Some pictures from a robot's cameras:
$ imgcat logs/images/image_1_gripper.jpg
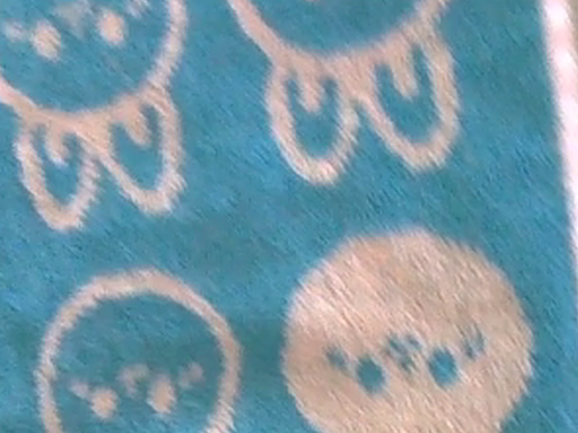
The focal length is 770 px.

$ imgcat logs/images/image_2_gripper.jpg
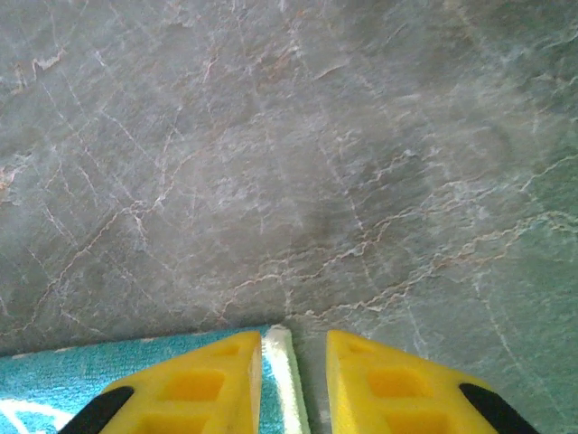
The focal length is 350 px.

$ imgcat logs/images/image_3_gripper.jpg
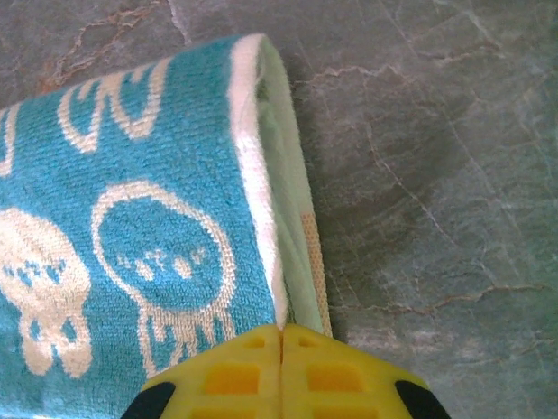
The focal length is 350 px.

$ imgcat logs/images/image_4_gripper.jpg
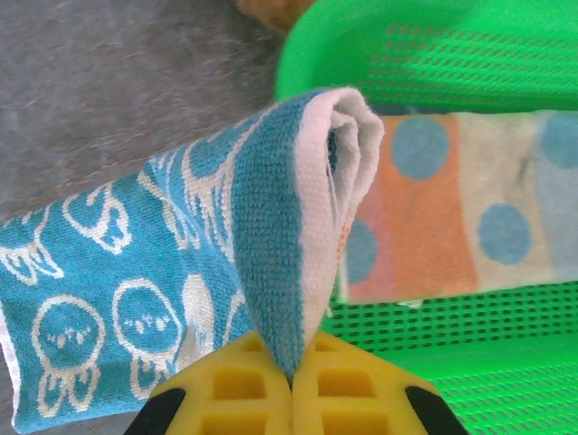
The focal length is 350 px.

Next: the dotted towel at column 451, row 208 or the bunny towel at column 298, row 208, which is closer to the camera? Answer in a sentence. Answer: In this photo, of the dotted towel at column 451, row 208 and the bunny towel at column 298, row 208, the one closer to the camera is the bunny towel.
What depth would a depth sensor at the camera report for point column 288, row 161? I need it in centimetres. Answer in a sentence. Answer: The photo places point column 288, row 161 at a depth of 7.3 cm.
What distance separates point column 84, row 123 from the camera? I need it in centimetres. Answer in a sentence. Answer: Along the camera's viewing axis, point column 84, row 123 is 24.0 cm out.
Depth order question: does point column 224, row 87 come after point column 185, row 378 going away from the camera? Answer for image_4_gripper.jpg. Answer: Yes.
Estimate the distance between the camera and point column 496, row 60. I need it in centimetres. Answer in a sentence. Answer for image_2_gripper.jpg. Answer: Along the camera's viewing axis, point column 496, row 60 is 10.0 cm out.
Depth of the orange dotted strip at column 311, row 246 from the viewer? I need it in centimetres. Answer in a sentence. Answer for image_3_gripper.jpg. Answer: The orange dotted strip at column 311, row 246 is at a depth of 10.1 cm.
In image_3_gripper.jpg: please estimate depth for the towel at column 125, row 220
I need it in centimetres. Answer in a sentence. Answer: The towel at column 125, row 220 has a depth from the camera of 10.6 cm.
